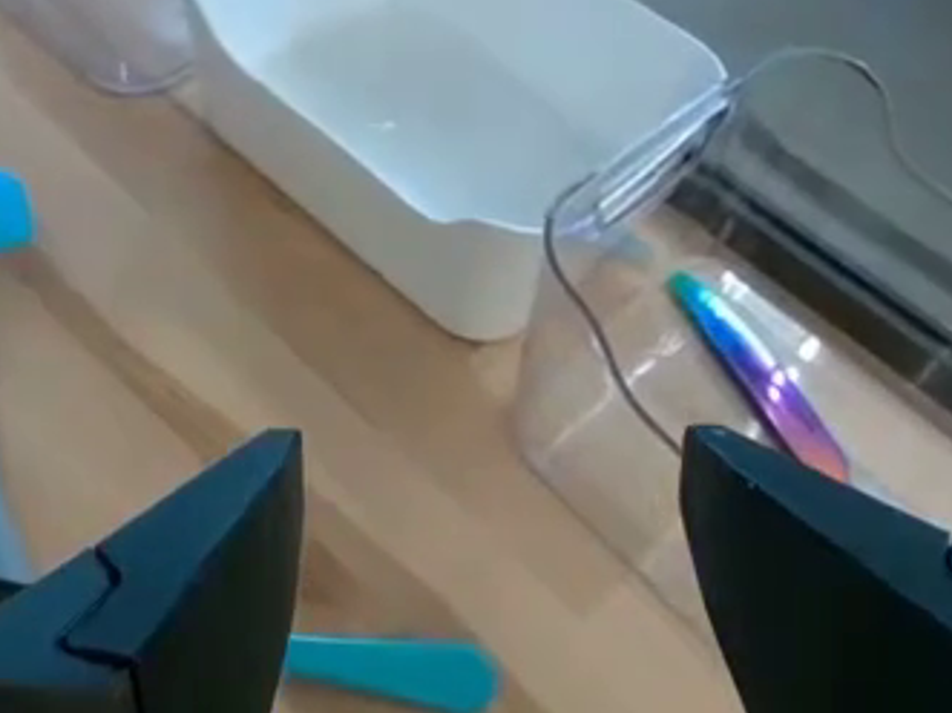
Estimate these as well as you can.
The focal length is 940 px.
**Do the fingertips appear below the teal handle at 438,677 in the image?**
No

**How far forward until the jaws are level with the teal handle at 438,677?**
5.5 inches

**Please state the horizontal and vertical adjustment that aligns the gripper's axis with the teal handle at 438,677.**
Left: 0.2 inches, down: 6.0 inches

